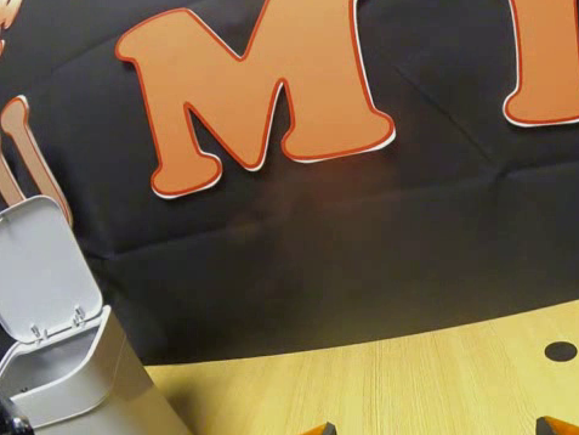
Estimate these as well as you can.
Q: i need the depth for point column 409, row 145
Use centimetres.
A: The depth is 51.4 cm.
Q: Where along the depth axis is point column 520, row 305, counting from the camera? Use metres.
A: The depth is 0.585 m.
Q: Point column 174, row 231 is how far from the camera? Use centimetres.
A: I'd say 62.3 cm.
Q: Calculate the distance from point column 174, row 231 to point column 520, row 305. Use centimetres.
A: I'd say 61.1 cm.
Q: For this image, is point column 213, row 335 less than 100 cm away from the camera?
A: yes
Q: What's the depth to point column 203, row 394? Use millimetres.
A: 664 mm from the camera.
